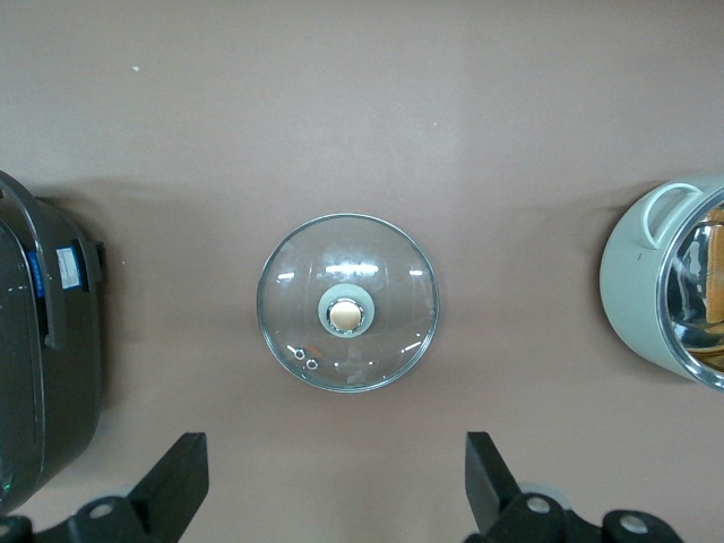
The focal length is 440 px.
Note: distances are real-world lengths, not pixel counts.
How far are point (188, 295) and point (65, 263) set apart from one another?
146mm

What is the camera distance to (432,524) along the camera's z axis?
620 millimetres

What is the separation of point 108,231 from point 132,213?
4.1 centimetres

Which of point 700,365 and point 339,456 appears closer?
point 700,365

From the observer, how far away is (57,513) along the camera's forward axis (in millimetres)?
618

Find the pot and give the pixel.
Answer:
(668, 294)

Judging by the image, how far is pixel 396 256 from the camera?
0.572 m

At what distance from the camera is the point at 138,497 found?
11.5cm

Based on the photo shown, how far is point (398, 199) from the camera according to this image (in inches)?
22.17

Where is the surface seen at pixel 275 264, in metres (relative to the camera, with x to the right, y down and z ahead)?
(-0.117, -0.016, 0.572)

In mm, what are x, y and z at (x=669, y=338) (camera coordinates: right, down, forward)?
(320, 66, 458)

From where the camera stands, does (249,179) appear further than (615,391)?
No

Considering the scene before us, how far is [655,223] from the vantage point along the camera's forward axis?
1.584 ft

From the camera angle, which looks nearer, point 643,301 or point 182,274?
point 643,301

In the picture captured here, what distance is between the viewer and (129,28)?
1.759 ft

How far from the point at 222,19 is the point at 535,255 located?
1.620 ft

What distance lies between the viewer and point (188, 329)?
585 millimetres

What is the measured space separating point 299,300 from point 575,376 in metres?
0.388
